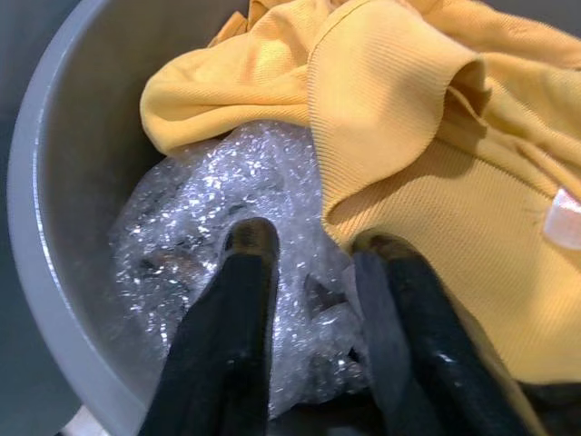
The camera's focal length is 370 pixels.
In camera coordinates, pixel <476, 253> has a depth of 4 inches.
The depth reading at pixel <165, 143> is 7 inches.
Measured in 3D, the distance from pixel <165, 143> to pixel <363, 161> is 4 inches.
